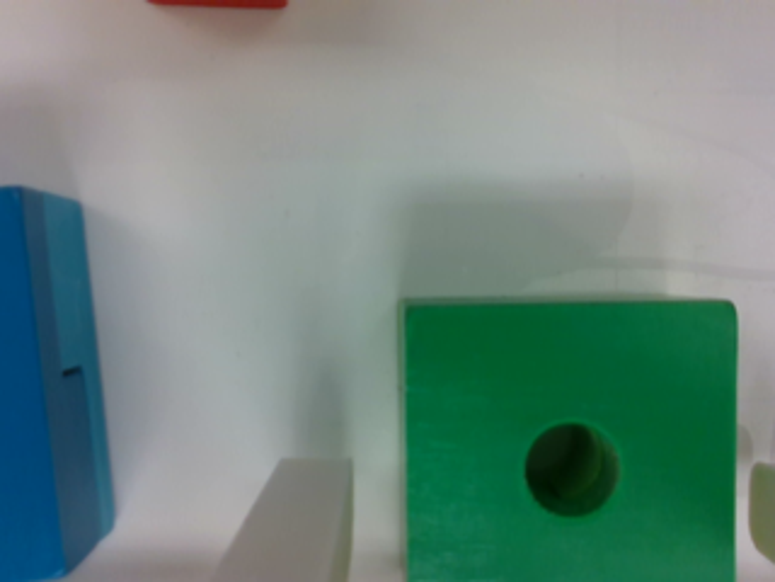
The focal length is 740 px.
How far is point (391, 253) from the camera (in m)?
0.161
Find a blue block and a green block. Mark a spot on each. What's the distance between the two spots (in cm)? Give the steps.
Blue block: pixel (54, 461), depth ≈ 13.3 cm
Green block: pixel (630, 432), depth ≈ 13.4 cm
Gap across the image ≈ 10.3 cm
Depth gap = 13.4 − 13.3 = 0.1 cm
Straight-line distance = √(gap across the image² + depth gap²) = √(10.3² + 0.1²) = 10.3 cm
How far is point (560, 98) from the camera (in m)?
0.161
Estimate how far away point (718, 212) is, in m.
0.163
